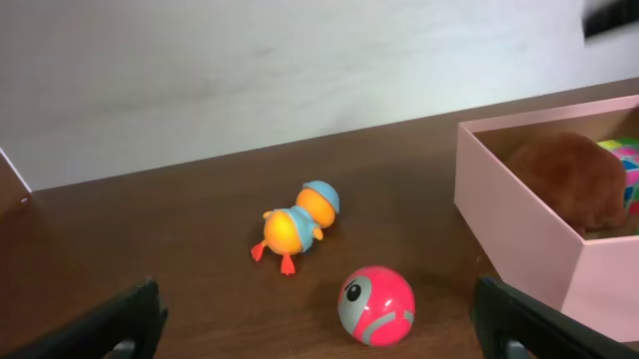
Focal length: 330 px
How far left/right must the TCP travel to sit in line with the orange-and-blue duck toy at pixel (294, 224)? (Unit: millimeters) Tell me briefly.
Estimate: 28 mm to the left.
How do I get my jaws over to the ball? Need all three directions. (Unit: millimeters) Answer in a sentence.
I'd say 39 mm to the right, 104 mm down and 93 mm forward.
Estimate how much forward motion is left before the fingertips draw level with the multicoloured cube. (Unit: millimeters) Answer in a sentence.
It's 231 mm.
Should the TCP slide left or right to align with the multicoloured cube? Tell me briefly.
Going by the photo, right.
Distance the end effector must still advance to draw even with the orange-and-blue duck toy at pixel (294, 224)? (Unit: millimeters) Tell me briefly.
Roughly 210 mm.
